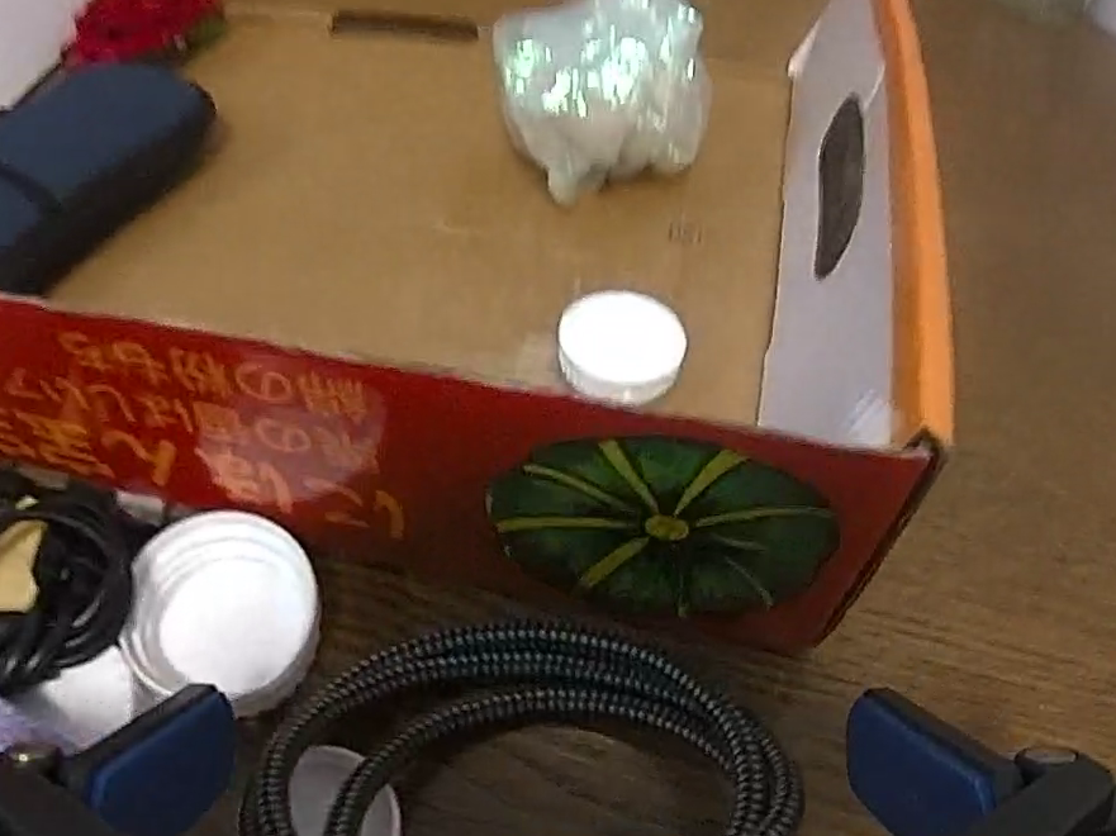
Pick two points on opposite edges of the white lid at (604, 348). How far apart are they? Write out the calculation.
Actual span ≈ 3.2 cm
Edge pixels: (556, 348), (687, 348)
Span in pixels = 687 - 556 = 131 px
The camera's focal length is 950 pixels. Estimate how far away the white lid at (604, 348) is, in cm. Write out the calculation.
Depth = focal length × actual span / span in pixels = 950 × 3.2 / 131 = 23.2 cm
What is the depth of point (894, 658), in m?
0.19
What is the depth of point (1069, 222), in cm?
28.7
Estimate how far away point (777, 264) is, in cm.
25.9
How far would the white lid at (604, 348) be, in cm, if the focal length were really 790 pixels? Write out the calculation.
Depth = focal length × actual span / span in pixels = 790 × 3.2 / 131 = 19.3 cm
